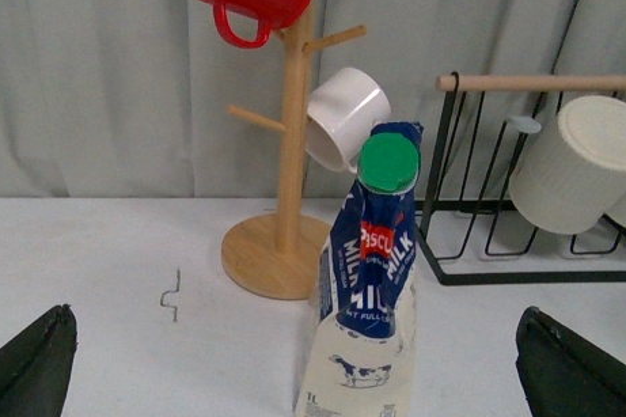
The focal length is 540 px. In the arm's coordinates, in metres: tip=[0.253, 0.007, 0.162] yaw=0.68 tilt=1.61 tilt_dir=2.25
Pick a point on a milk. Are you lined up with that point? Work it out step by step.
Milk: pixel (365, 277)
Going straight down, the gripper lands: below the picture
Offset right in the picture ≈ 0.066 m
Offset up in the picture ≈ 0.161 m
Picture right, in the arm's axes = (cos(yaw), sin(yaw)) = (cos(0.68), sin(0.68)) = (0.778, 0.629)
Picture up, in the arm's axes = (-sin(yaw), cos(yaw)) = (-0.629, 0.778)
Move = offset right * picture right + offset up * picture up = 0.066 * (0.778, 0.629) + 0.161 * (-0.629, 0.778) = (-0.050, 0.167) m
Goal = tip + move = (0.253, 0.007) + (-0.050, 0.167) = (0.203, 0.174) m
Length of the move = sqrt((-0.050)^2 + 0.167^2) = 0.174 m
Lined up (within 0.02 m)? 0.174 >= 0.02, so no
